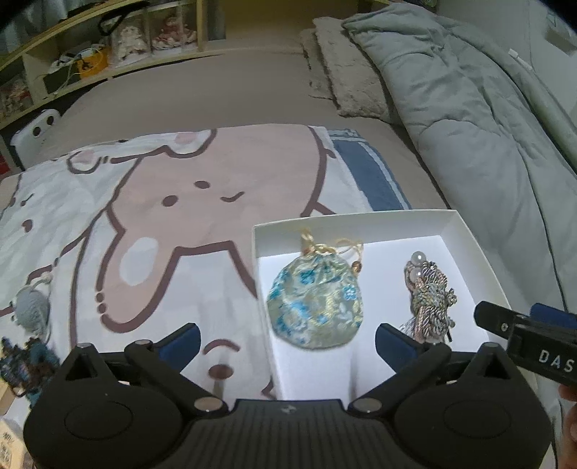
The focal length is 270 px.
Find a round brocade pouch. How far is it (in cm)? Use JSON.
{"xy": [314, 301], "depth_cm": 24.1}
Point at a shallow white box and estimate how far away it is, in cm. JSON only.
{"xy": [346, 219], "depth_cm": 28.1}
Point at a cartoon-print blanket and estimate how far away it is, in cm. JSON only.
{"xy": [162, 216], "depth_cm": 31.6}
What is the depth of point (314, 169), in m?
0.37
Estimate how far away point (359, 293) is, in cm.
25.2
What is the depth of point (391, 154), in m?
0.47
